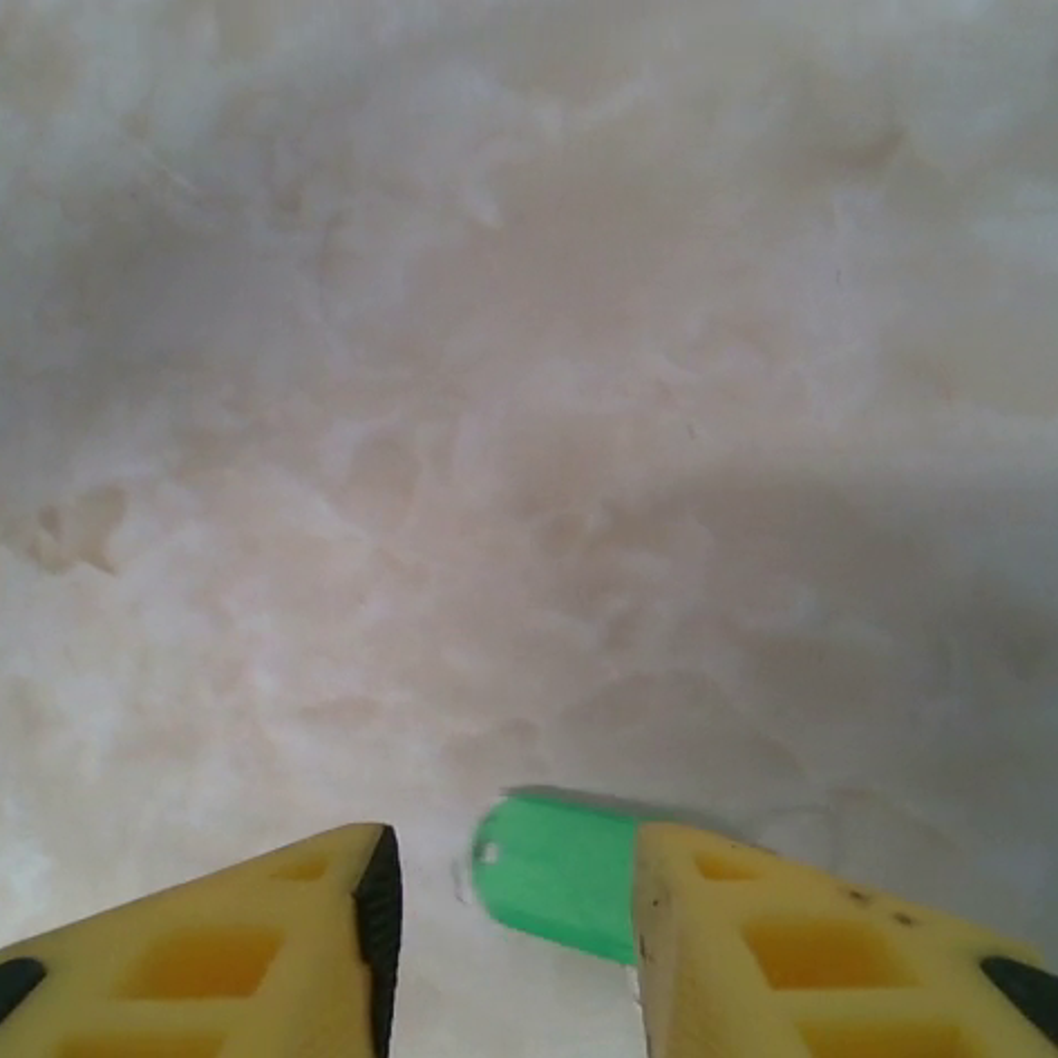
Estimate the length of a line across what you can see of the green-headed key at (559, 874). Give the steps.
True span ≈ 2.4 cm
Edges: (543, 939), (579, 800)
Span in pixels = sqrt((579 - 543)^2 + (939 - 800)^2) = 144 px
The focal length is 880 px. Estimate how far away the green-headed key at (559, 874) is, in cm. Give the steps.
Distance = focal length * true span / span in pixels = 880 * 2.4 / 144 = 14.7 cm
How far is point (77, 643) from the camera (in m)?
0.235
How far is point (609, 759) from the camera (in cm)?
15.4
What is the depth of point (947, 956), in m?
0.064
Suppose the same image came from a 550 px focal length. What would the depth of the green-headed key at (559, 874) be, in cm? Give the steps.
Distance = focal length * true span / span in pixels = 550 * 2.4 / 144 = 9.2 cm
